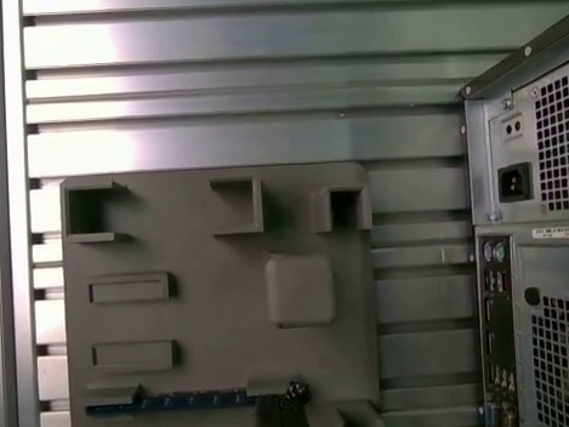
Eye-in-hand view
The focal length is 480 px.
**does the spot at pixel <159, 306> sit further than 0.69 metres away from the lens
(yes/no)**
No.

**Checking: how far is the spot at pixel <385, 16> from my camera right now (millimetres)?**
365

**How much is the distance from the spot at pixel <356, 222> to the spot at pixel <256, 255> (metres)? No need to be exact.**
0.07

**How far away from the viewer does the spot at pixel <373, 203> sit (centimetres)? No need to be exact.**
36

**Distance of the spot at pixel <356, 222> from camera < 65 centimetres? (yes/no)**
Yes.

